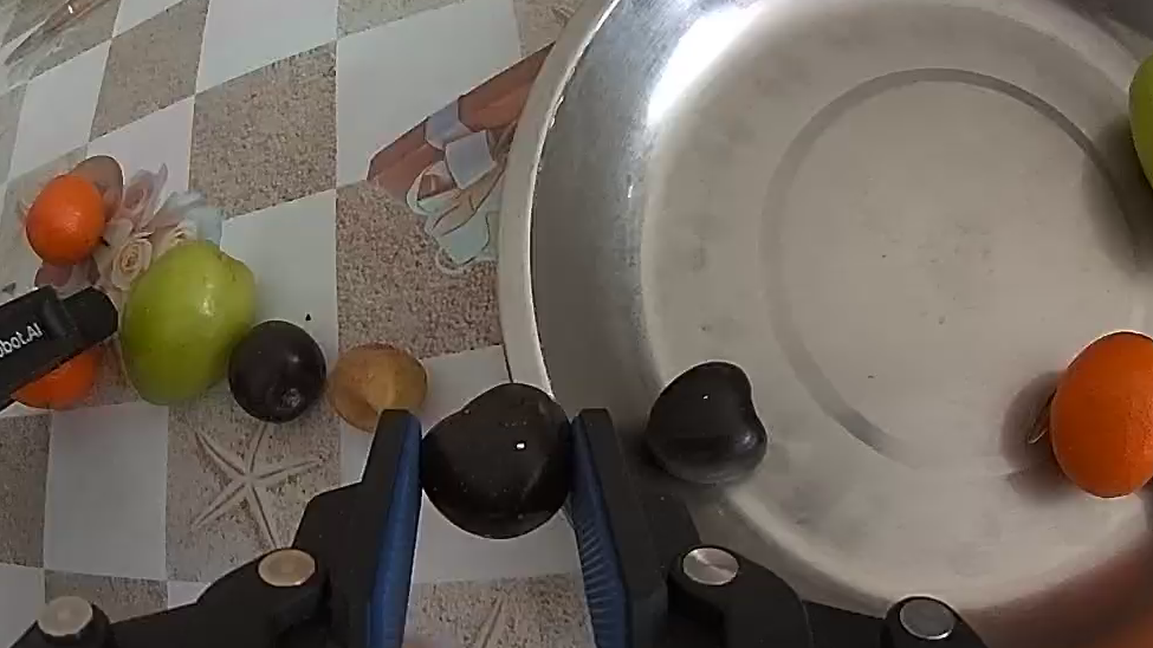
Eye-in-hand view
If the gripper picked up the dark plum, would it bring it closer to the camera or farther from the camera to place it at the steel bowl at (608, 47)? farther
I need the image direction: is the dark plum up or down from the steel bowl at (608, 47) in this shot? down
Please say whether the dark plum is narrow enough for gripper fingers that open to 1cm. (yes/no) no
